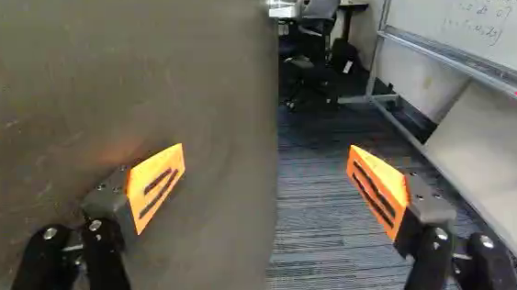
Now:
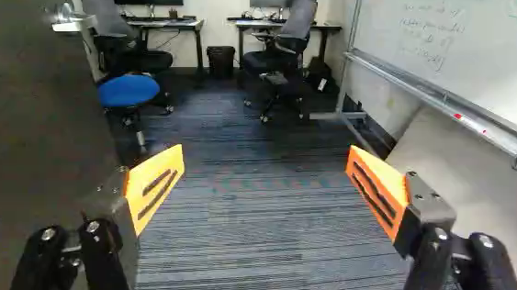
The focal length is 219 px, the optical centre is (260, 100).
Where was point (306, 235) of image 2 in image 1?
[348, 221]
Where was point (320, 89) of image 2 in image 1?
[345, 72]
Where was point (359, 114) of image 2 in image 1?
[390, 96]
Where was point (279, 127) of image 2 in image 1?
[308, 112]
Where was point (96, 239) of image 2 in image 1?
on the gripper
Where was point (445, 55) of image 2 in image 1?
[503, 27]
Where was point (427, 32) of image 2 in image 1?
[479, 3]
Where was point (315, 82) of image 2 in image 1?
[339, 64]
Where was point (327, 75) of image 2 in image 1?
[353, 57]
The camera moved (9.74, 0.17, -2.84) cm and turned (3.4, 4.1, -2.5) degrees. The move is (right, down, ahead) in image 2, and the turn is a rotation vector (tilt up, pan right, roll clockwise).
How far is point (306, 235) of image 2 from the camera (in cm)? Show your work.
Same point in image 1: (348, 221)
Lens distortion: small
With the camera's turn undone = (348, 221) rotated by (-3.4, -4.1, 2.5) degrees = (327, 239)
Parallax in x = 327 − 306 = 21 px
Pixels from centre = 327 − 260 = 67 px
Depth = (focal length × move right − pixels from centre × move ahead) ÷ parallax = (219 × 9.74 − 67 × (-2.84)) ÷ 21 = (2133.06 − (-190.28)) ÷ 21 = 2323.34 ÷ 21 = 110.6 cm
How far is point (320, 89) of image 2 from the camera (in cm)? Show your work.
Same point in image 1: (345, 72)
Lens distortion: small
With the camera's turn undone = (345, 72) rotated by (-3.4, -4.1, 2.5) degrees = (328, 89)
Parallax in x = 328 − 320 = 8 px, too small to triangulate
Estimated depth ≈ 267.5 cm
